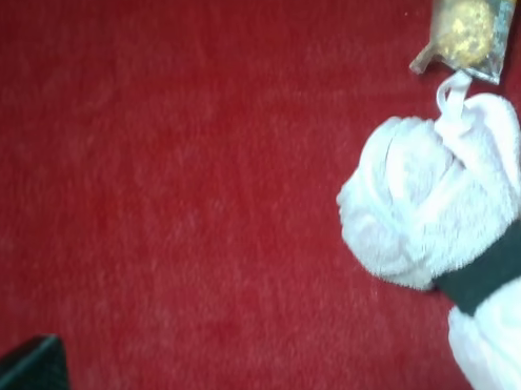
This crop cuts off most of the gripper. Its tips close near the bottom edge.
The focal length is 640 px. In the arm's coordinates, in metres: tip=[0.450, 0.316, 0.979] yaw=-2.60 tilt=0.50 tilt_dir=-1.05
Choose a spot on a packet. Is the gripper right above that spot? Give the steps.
Packet: pixel (471, 12)
Going straight down, the gripper lands at: (308, 309)
Offset right in the image ≈ 0.092 m
Offset up in the image ≈ 0.164 m
Image right, in the arm's axes = (cos(yaw), sin(yaw)) = (cos(-2.60), sin(-2.60)) = (-0.857, -0.516)
Image up, in the arm's axes = (-sin(yaw), cos(yaw)) = (0.516, -0.857)
Move = offset right · image right + offset up · image up = 0.092 · (-0.857, -0.516) + 0.164 · (0.516, -0.857) = (0.006, -0.188) m
Target = tip + move = (0.450, 0.316) + (0.006, -0.188) = (0.456, 0.128) m
Length of the move = √(0.006² + (-0.188)²) = 0.188 m
Lined up (within 0.02 m)? 0.188 ≥ 0.02, so no
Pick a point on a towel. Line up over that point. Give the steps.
Towel: pixel (471, 268)
Going straight down, the gripper lands at: (308, 309)
Offset right in the image ≈ 0.077 m
Offset up in the image ≈ 0.021 m
Image right, in the arm's axes = (cos(yaw), sin(yaw)) = (cos(-2.60), sin(-2.60)) = (-0.857, -0.516)
Image up, in the arm's axes = (-sin(yaw), cos(yaw)) = (0.516, -0.857)
Move = offset right · image right + offset up · image up = 0.077 · (-0.857, -0.516) + 0.021 · (0.516, -0.857) = (-0.055, -0.058) m
Target = tip + move = (0.450, 0.316) + (-0.055, -0.058) = (0.395, 0.258) m
Length of the move = √((-0.055)² + (-0.058)²) = 0.080 m
Lined up already (within 0.02 m)? 0.080 ≥ 0.02, so no
